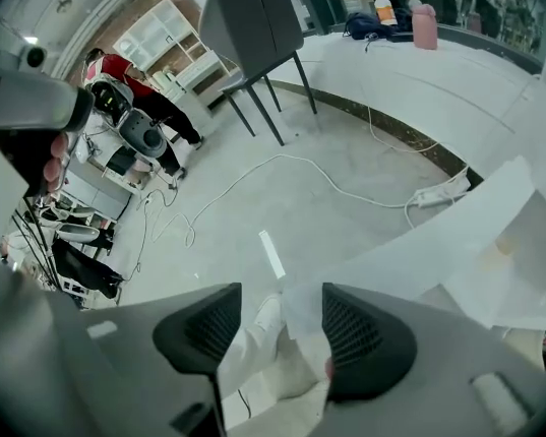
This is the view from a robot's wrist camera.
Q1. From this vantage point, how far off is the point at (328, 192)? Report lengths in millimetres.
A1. 584 mm

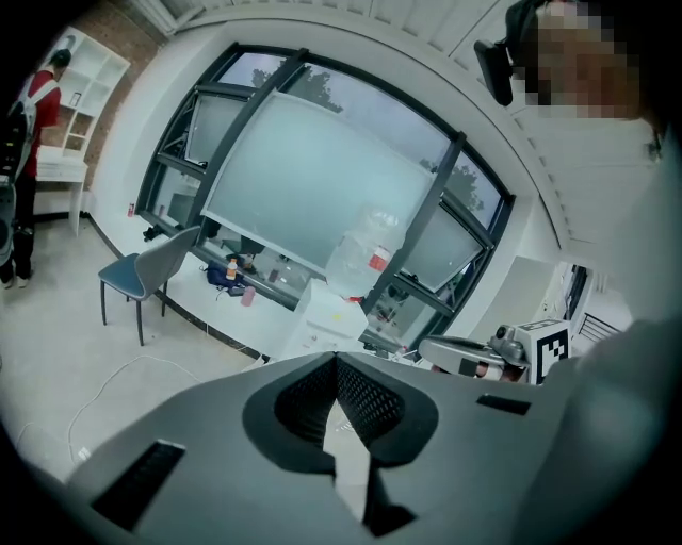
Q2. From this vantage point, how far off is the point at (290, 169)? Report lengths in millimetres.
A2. 1138 mm

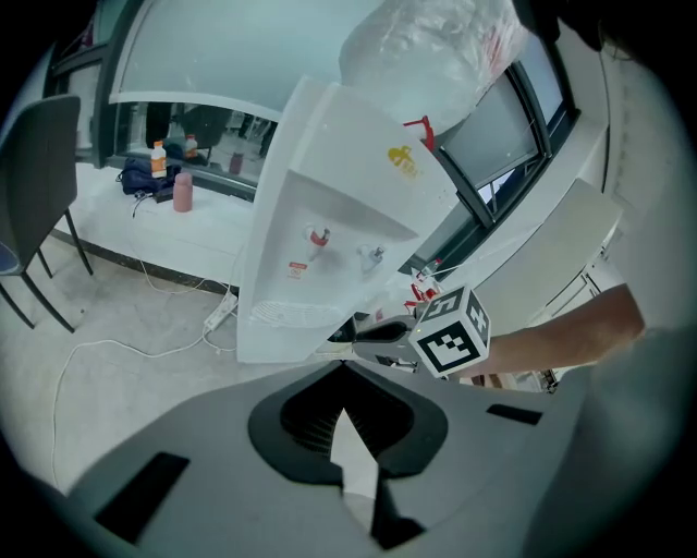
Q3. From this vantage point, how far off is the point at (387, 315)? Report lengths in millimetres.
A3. 889 mm

